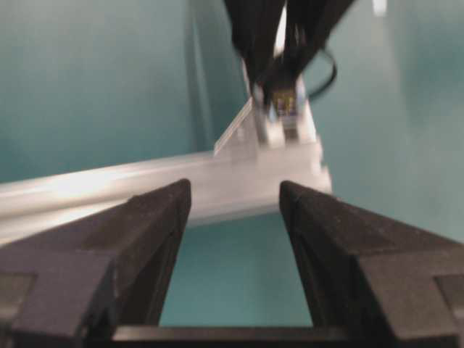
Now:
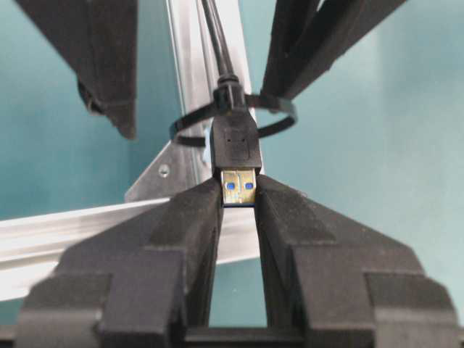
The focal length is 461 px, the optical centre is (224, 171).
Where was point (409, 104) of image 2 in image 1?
[421, 90]
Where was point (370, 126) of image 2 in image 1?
[392, 107]
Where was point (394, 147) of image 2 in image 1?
[413, 122]
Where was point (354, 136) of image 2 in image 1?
[380, 115]
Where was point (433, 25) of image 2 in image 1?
[432, 34]
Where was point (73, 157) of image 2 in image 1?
[170, 135]
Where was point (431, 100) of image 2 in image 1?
[438, 87]
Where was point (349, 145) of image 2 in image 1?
[376, 121]
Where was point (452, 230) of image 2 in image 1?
out of view
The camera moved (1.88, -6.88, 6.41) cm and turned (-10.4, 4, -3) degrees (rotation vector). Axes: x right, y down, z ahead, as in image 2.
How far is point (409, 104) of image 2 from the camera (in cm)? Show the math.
Match in image 1: (421, 90)
Lens distortion: small
Without the rotation = (421, 90) rotated by (10.4, -4, 3) degrees = (398, 14)
Disparity in y = 14 - 104 = -90 px
Pixels from centre = 14 - 171 = -157 px
Depth = (focal length × move down - pixels from centre × move ahead) / disparity = (461 × (-6.88) - (-157) × 6.41) / (-90) = (-3171.68 - (-1006.37)) / (-90) = -2165.31 / (-90) = 24.1 cm
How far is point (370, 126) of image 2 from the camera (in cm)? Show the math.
Match in image 1: (392, 107)
Lens distortion: small
Without the rotation = (392, 107) rotated by (10.4, -4, 3) degrees = (368, 30)
Disparity in y = 30 - 126 = -96 px
Pixels from centre = 30 - 171 = -141 px
Depth = (focal length × move down - pixels from centre × move ahead) / disparity = (461 × (-6.88) - (-141) × 6.41) / (-96) = (-3171.68 - (-903.81)) / (-96) = -2267.87 / (-96) = 23.6 cm
